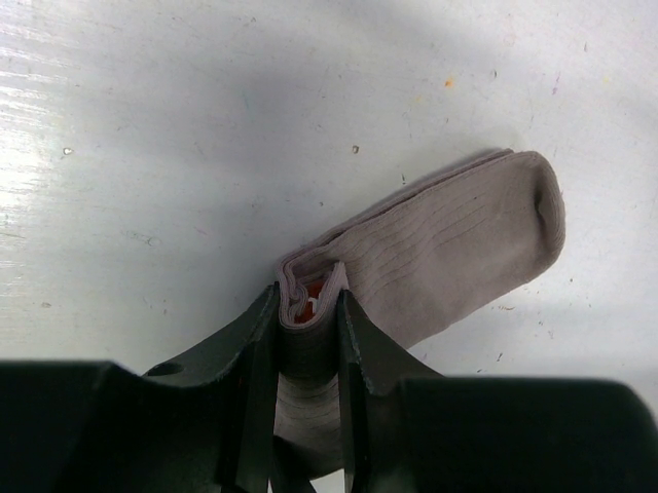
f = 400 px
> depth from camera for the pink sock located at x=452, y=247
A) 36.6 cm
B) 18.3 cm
B
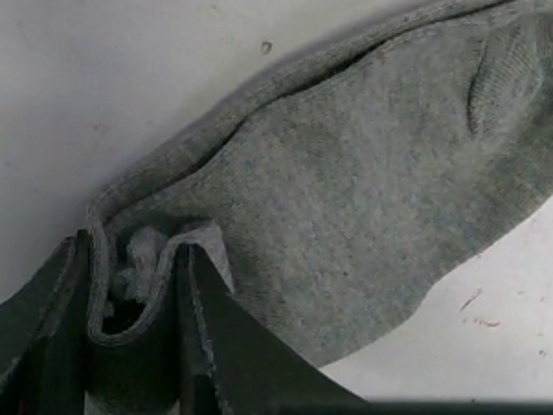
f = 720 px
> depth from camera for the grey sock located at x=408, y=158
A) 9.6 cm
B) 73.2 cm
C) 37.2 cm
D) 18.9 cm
D
